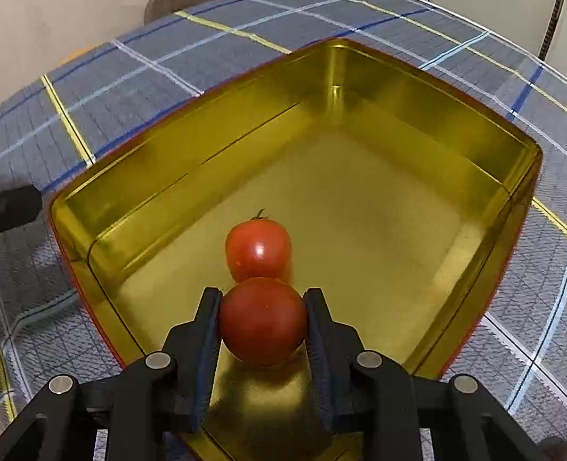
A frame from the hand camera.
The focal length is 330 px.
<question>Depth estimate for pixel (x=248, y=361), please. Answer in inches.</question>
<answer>4.3</answer>
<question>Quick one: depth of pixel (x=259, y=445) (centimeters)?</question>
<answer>12.1</answer>
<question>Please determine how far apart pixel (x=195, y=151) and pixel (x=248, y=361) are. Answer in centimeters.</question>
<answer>13.8</answer>
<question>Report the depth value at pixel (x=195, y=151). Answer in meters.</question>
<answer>0.198</answer>
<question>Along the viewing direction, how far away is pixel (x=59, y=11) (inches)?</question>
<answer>36.9</answer>
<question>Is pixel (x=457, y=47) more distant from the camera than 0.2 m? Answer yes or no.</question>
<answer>Yes.</answer>
